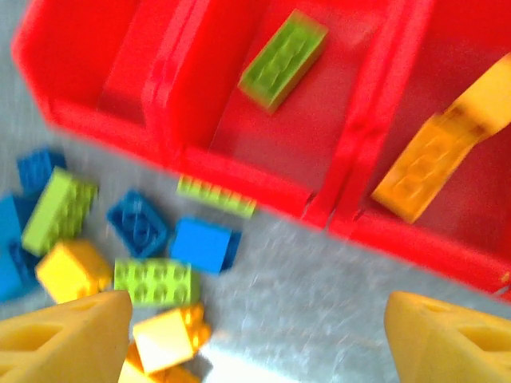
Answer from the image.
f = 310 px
Question: Reading the picture like a line of English text, which of the orange brick @ (419, 171) or the green brick @ (283, 59) would you reach last?
Answer: the orange brick

Question: Trimming the image from the bottom edge upward, which of the orange brick @ (419, 171) or the green brick @ (283, 59) stays visible longer?
Answer: the green brick

Question: Does hugging the left side of the frame give less or more clearance from the orange brick @ (419, 171) than hugging the right side?
Answer: more

